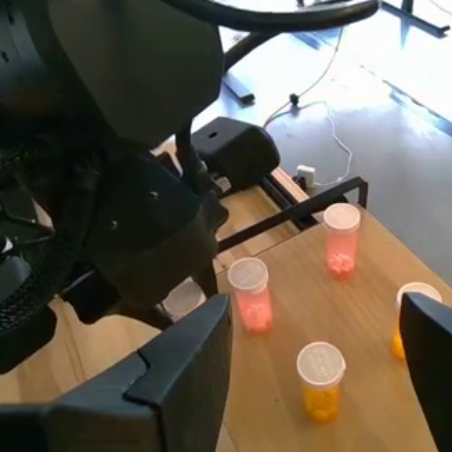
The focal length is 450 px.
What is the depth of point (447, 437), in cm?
8.4
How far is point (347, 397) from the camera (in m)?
0.297
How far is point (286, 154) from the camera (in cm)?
204.5
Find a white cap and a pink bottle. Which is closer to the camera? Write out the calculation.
White cap: at (319, 358), depth ≈ 25.2 cm
Pink bottle: at (342, 214), depth ≈ 32.6 cm
Depths: 25.2 < 32.6
Closer: white cap
